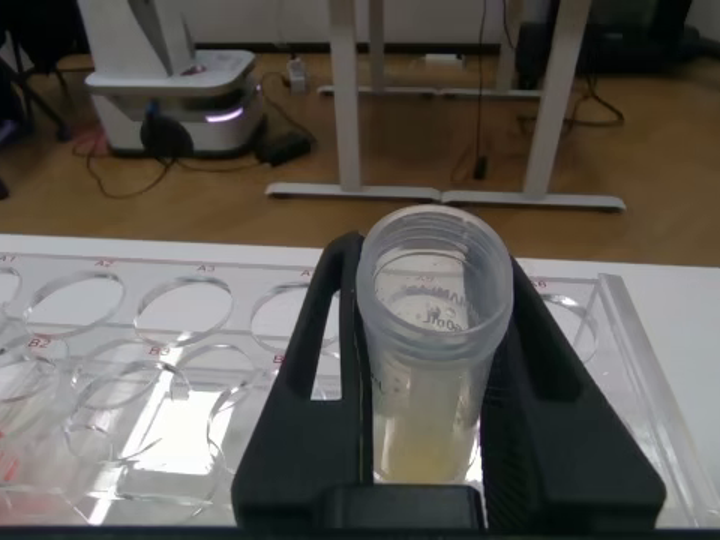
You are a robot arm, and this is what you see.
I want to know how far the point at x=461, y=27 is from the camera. Close to 2.85 m.
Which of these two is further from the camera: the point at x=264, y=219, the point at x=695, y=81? The point at x=695, y=81 is the more distant one.
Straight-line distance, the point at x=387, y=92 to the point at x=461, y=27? The distance is about 0.85 m.
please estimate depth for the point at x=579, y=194 The depth is 1.64 m.
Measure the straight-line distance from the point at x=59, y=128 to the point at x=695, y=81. Approximately 3.01 m.
